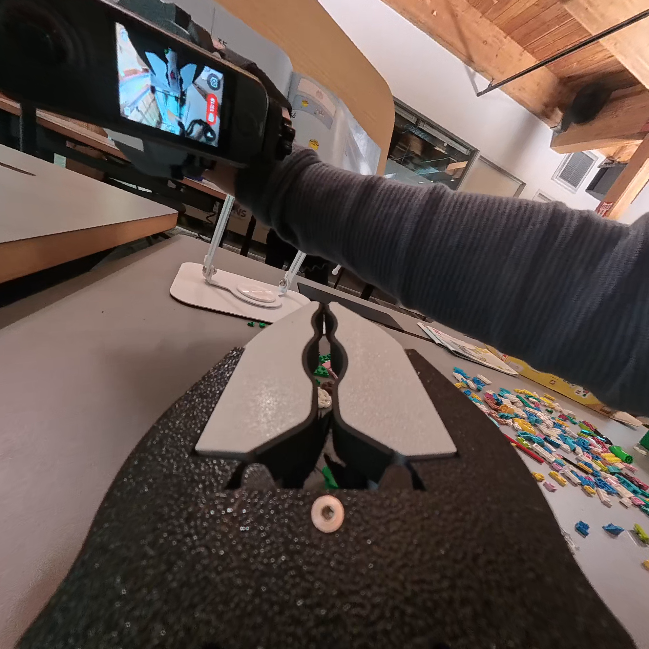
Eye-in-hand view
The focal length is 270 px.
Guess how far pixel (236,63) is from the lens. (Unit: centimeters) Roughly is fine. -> 14 cm
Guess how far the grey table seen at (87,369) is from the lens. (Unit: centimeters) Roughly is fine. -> 19 cm
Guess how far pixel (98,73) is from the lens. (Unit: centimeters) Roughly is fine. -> 11 cm
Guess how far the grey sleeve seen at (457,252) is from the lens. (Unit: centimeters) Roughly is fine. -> 17 cm
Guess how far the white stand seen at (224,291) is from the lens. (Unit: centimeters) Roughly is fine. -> 40 cm
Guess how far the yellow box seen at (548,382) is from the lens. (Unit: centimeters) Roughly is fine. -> 67 cm
